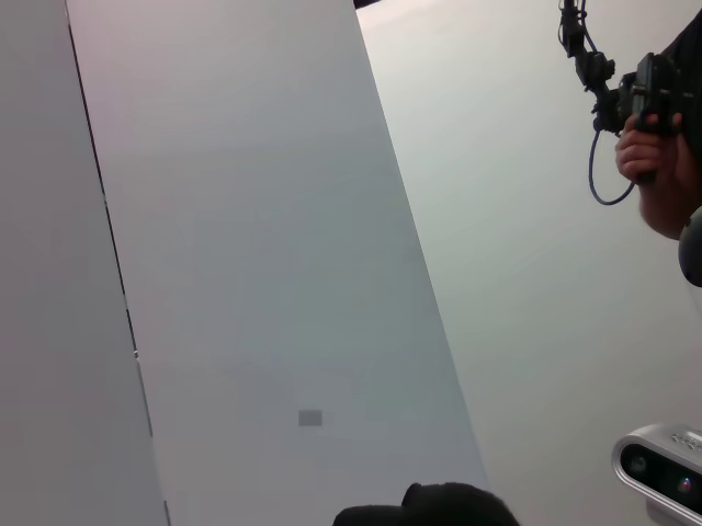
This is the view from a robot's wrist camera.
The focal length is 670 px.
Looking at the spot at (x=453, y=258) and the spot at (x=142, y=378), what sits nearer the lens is the spot at (x=142, y=378).
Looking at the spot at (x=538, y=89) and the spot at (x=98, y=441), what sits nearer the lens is the spot at (x=98, y=441).
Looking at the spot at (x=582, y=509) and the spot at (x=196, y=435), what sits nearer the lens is the spot at (x=196, y=435).
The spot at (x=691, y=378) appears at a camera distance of 1.68 meters.
